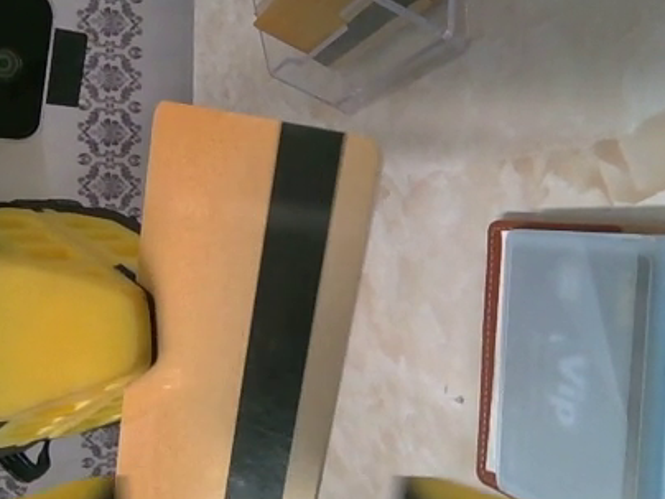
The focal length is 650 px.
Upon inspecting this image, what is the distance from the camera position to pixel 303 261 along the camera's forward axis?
87 millimetres

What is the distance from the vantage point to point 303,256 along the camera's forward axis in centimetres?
8.7

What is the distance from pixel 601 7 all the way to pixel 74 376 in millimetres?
196

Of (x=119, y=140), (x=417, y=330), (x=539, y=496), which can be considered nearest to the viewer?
(x=539, y=496)

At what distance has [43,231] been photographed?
14.1cm

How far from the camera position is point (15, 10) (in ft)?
0.544

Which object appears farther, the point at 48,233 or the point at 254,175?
the point at 48,233

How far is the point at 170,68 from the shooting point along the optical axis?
72.0cm

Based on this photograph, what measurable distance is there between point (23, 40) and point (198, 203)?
103mm

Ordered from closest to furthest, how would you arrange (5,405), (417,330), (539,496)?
1. (5,405)
2. (539,496)
3. (417,330)

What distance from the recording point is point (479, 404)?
0.266m

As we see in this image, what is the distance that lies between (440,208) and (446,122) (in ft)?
0.121

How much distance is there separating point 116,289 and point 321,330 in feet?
0.159

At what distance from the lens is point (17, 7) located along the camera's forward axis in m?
0.166

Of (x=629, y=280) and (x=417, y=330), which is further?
(x=417, y=330)

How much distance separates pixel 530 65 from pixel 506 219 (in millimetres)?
57

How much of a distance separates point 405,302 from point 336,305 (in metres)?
0.235

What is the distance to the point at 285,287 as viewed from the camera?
3.53 inches

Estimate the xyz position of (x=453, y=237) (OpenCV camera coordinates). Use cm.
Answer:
(5.1, -0.5, 28.5)

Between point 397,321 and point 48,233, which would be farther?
point 397,321

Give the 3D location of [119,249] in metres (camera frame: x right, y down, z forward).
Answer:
(-0.047, 0.000, 0.140)

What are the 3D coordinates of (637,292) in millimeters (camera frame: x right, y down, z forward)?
(86, 12, 194)

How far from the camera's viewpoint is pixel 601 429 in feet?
0.671
